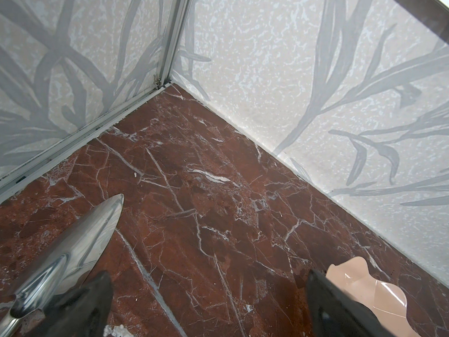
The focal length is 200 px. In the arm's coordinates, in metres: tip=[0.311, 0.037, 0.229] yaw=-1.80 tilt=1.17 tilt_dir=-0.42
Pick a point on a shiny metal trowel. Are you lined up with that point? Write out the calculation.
Shiny metal trowel: pixel (61, 268)
Where the gripper would land, going straight down: (134, 316)
Gap right in the picture ≈ -0.094 m
Gap up in the picture ≈ 0.041 m
Picture right, in the arm's axes = (cos(yaw), sin(yaw)) = (cos(-1.80), sin(-1.80)) = (-0.227, -0.974)
Picture up, in the arm's axes = (-sin(yaw), cos(yaw)) = (0.974, -0.227)
Move = gap right × picture right + gap up × picture up = -0.094 × (-0.227, -0.974) + 0.041 × (0.974, -0.227) = (0.061, 0.082) m
New position = tip + move = (0.311, 0.037) + (0.061, 0.082) = (0.372, 0.119) m
Length of the move = √(0.061² + 0.082²) = 0.102 m
Lined up (within 0.02 m)? 0.102 ≥ 0.02, so no
